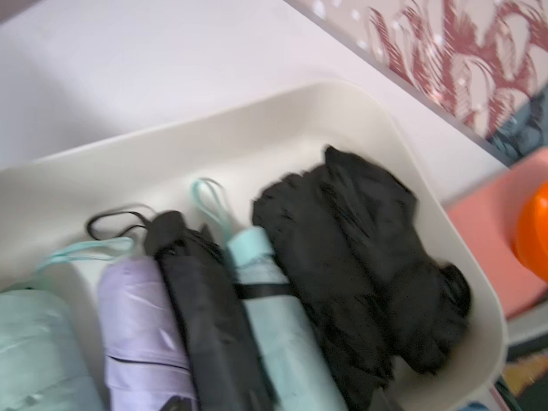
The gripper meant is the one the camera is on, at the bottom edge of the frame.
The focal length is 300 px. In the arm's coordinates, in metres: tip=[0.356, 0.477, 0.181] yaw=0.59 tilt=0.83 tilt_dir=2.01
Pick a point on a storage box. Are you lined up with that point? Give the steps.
Storage box: pixel (147, 162)
Spot straight below the gripper: (253, 383)
Gap right in the picture ≈ -0.091 m
Gap up in the picture ≈ 0.153 m
Picture right, in the arm's axes = (cos(yaw), sin(yaw)) = (cos(0.59), sin(0.59)) = (0.831, 0.556)
Picture up, in the arm's axes = (-sin(yaw), cos(yaw)) = (-0.556, 0.831)
Move = gap right × picture right + gap up × picture up = -0.091 × (0.831, 0.556) + 0.153 × (-0.556, 0.831) = (-0.161, 0.077) m
New position = tip + move = (0.356, 0.477) + (-0.161, 0.077) = (0.195, 0.554) m
Distance to move = √((-0.161)² + 0.077²) = 0.178 m
Lined up (within 0.02 m)? 0.178 ≥ 0.02, so no
